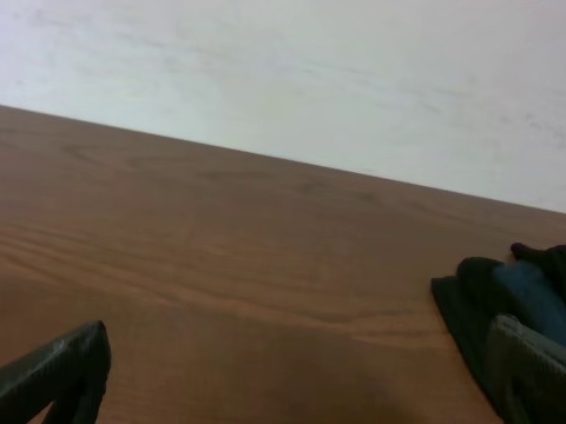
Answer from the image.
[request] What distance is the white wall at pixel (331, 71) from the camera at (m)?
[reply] 0.534m.
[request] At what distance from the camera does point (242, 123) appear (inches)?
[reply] 23.0in.
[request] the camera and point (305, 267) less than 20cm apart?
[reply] No.
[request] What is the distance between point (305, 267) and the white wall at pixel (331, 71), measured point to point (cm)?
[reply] 29.6cm.
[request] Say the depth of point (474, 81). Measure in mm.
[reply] 522mm.
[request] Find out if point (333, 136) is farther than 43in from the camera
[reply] No.
